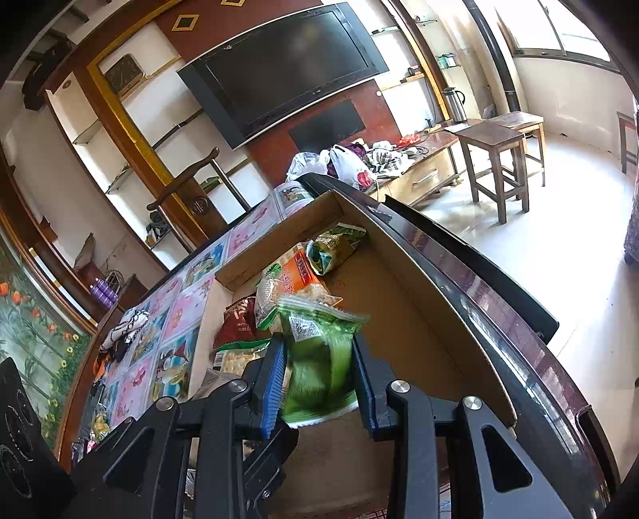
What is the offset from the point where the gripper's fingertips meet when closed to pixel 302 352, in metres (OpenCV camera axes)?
(-0.007, -0.004, -0.030)

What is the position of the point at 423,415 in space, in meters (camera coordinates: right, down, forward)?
(0.032, 0.042, 0.059)

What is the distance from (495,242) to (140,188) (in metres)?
2.16

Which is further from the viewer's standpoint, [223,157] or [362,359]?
[223,157]

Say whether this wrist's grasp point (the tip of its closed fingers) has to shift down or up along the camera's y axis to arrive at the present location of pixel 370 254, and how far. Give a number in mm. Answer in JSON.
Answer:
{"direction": "up", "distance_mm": 56}

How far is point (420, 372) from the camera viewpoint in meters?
0.13

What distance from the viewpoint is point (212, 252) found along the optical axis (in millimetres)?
560

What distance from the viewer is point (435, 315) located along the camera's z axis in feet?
0.44

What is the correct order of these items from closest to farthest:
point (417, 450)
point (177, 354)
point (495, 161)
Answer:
point (417, 450), point (177, 354), point (495, 161)

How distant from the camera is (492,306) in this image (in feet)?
0.48

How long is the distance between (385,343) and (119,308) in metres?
1.77

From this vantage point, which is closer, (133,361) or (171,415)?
(171,415)

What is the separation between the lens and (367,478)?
9.8 centimetres

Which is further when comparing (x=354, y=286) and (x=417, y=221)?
(x=417, y=221)

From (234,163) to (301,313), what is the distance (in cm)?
161.8

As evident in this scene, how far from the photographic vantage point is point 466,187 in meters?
1.43

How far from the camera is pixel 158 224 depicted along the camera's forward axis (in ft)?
4.44

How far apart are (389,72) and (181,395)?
202.7 centimetres

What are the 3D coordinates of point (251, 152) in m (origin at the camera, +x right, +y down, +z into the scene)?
(-0.413, -0.797, 1.408)

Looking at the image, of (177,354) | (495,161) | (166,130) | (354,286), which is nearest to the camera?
(354,286)

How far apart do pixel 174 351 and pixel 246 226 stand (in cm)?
32.4

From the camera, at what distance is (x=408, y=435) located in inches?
2.07

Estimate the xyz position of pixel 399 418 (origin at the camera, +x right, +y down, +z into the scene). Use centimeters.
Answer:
(2.6, 4.5, 6.4)

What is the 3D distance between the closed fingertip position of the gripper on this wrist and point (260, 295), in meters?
0.09

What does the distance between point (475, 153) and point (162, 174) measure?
213.3 centimetres

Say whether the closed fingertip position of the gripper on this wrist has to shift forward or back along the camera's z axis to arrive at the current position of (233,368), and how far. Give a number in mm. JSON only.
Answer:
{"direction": "forward", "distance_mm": 33}

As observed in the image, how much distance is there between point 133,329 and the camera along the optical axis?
1.559ft
